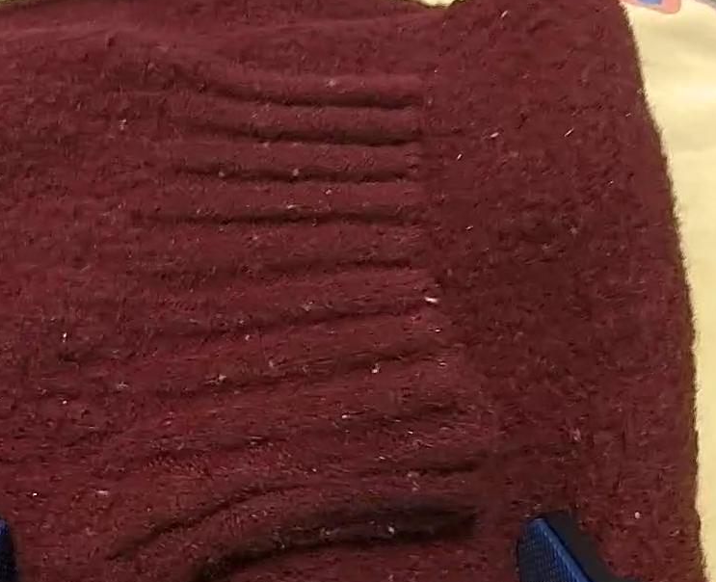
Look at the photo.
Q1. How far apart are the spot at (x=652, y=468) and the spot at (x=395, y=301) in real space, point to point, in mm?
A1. 64

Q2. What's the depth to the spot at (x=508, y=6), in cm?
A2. 15.0

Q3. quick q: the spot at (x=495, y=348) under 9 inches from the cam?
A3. yes

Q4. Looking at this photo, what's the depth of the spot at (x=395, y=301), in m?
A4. 0.121

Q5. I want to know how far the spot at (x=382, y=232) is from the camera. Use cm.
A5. 12.9

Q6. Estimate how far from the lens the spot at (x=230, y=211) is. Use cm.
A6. 12.7

